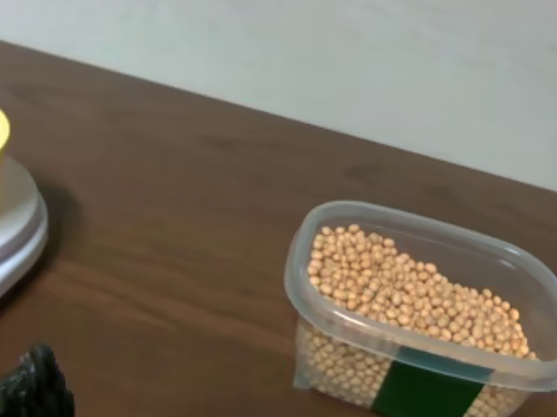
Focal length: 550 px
> Say how much deeper point [32, 273] sits than point [440, 320].
5.4 centimetres
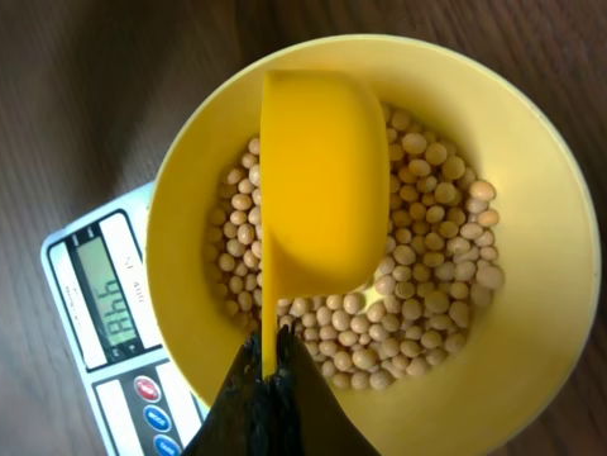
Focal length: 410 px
> Say how much deeper point [392, 171] sits than point [553, 343].
3.0 centimetres
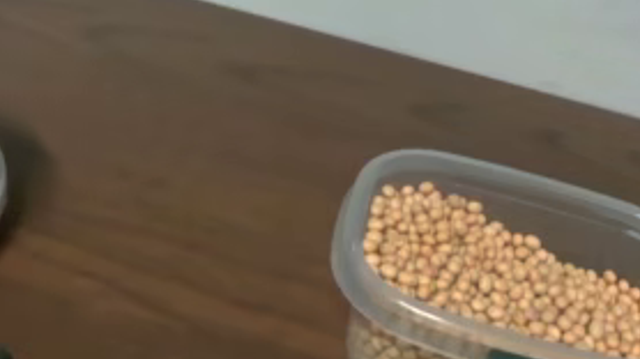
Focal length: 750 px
> Say how much deeper point [258, 155] sits than point [475, 309].
16.9 centimetres
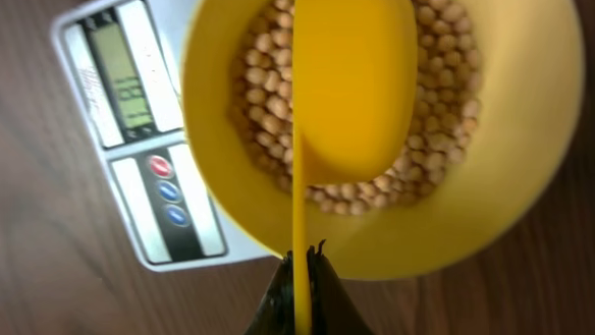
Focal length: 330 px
> Say how much deeper point [145, 69] sits than point [424, 40].
2.9 centimetres
